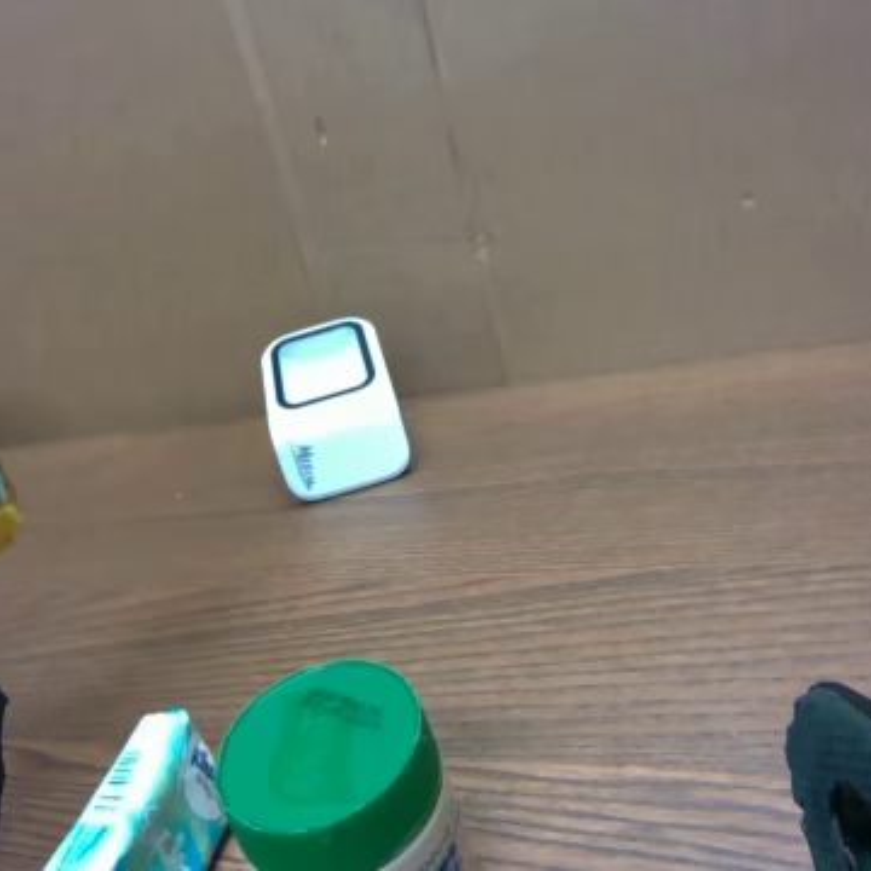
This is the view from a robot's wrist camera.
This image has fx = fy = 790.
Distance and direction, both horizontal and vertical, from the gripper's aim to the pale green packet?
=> 9.4 centimeters to the left / 16.8 centimeters down
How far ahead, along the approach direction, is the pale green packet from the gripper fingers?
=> 12.1 centimeters
